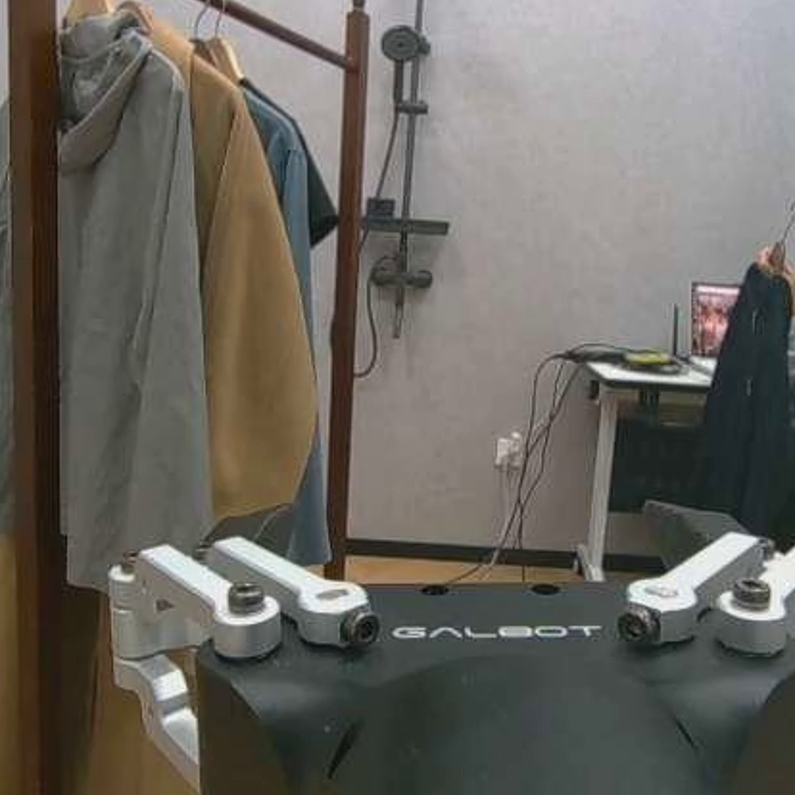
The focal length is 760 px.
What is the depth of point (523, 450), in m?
2.50
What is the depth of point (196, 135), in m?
0.88
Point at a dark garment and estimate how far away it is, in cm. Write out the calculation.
Location: (751, 394)
Endpoints: (709, 390), (793, 400)
Apparent size = √((793 - 709)² + (400 - 390)²) = 85 px
Real size ≈ 18.7 cm
Distance from the camera = focal length · real size / apparent size = 760 · 18.7 / 85 = 167.2 cm
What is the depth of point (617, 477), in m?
2.30
